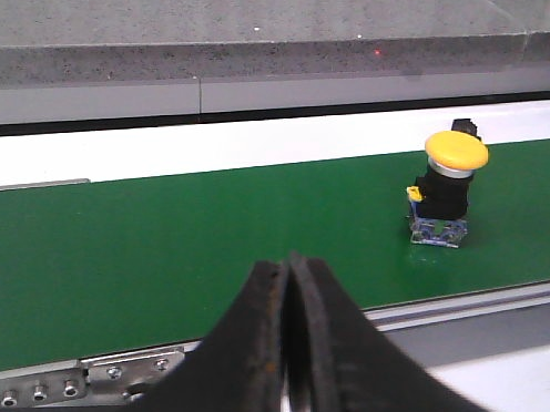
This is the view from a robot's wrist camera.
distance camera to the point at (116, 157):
54.6 cm
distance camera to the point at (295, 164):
44.2 cm
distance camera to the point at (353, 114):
64.5 cm
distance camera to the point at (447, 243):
37.1 cm
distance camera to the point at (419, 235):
37.1 cm
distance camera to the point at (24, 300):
32.2 cm
